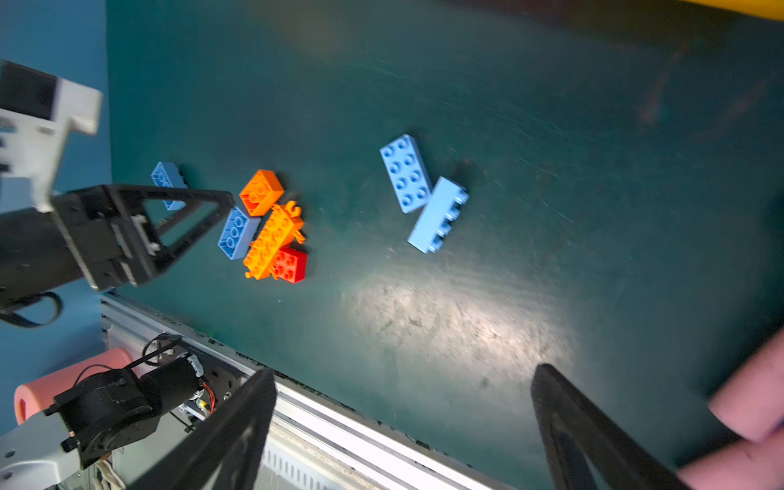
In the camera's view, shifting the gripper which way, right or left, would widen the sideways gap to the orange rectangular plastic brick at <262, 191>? right
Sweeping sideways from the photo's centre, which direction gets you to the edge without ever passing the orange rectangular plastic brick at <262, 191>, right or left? right
